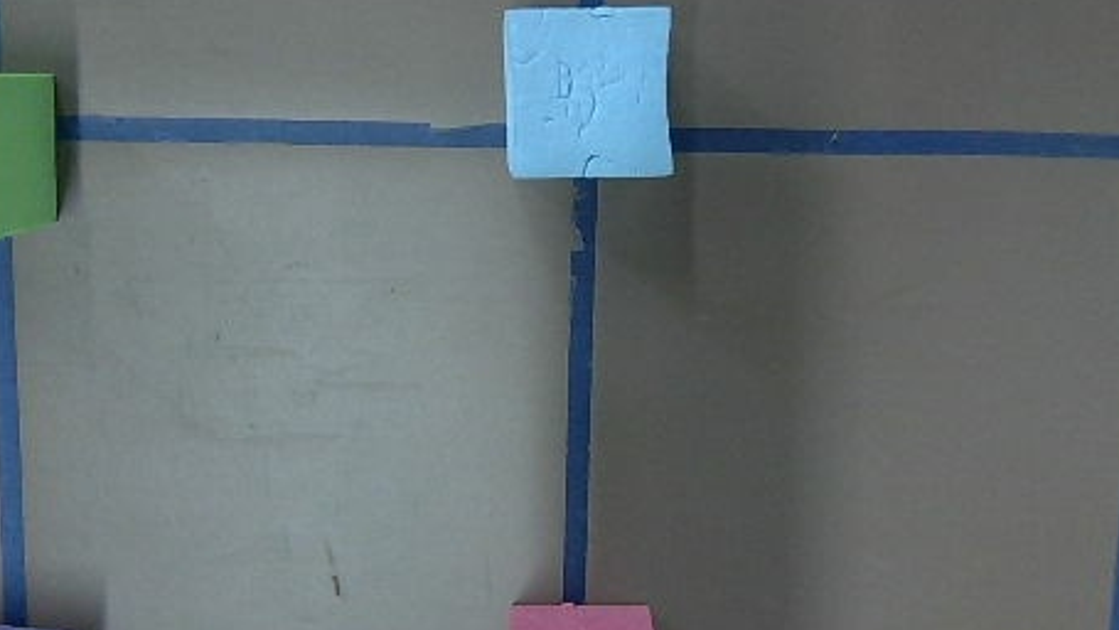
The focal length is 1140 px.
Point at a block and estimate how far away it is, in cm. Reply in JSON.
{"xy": [586, 65], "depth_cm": 39.4}
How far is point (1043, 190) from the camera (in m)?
0.46
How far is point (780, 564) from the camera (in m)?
0.49
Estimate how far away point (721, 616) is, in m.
0.49
